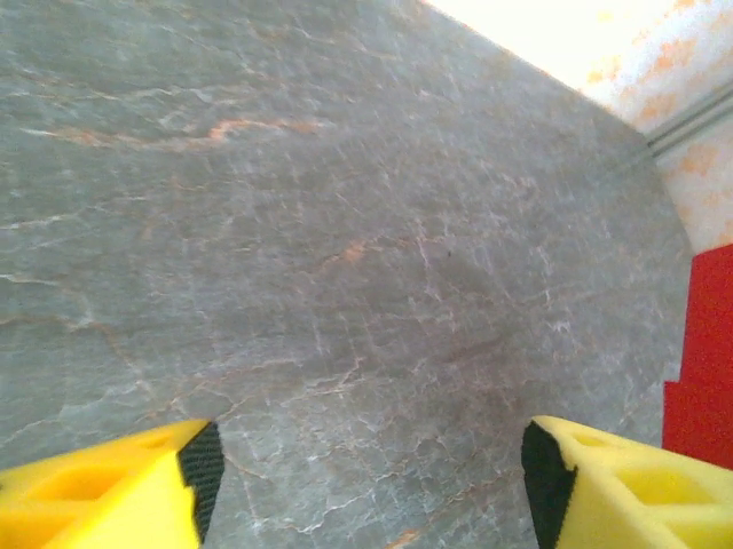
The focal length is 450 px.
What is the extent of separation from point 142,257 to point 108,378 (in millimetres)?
61

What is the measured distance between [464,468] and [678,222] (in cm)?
57.0

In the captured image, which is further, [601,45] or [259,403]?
[601,45]

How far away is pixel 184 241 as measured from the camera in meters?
0.240

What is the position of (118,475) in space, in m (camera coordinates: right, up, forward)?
(-0.039, -0.032, 0.071)

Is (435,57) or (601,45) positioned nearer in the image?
(435,57)

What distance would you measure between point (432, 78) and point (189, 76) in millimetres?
248

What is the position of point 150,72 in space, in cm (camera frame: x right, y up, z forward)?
(-12.8, 12.4, 27.2)

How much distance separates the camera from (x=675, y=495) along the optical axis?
0.225 ft

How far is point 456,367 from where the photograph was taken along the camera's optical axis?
0.304m

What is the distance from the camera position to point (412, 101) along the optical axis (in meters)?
0.408

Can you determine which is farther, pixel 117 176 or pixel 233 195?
pixel 233 195

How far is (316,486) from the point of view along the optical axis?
22.3cm

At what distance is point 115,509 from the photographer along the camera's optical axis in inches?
2.50

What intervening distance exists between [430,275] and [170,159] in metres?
0.186

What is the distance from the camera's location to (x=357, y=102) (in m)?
0.365

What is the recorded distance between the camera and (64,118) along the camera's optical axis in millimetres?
233
